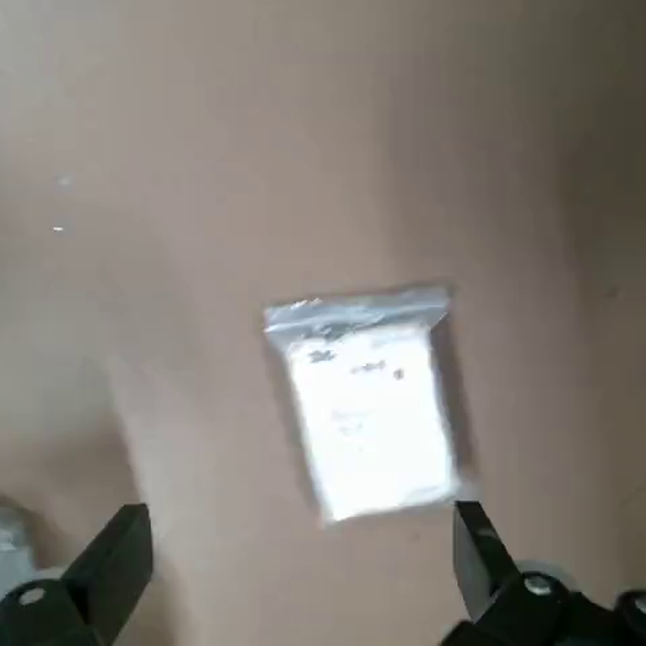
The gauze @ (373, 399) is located 125 millimetres from the end effector's fingertips.
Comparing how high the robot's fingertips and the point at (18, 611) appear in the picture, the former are higher.
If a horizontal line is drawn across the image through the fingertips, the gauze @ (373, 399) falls above it.
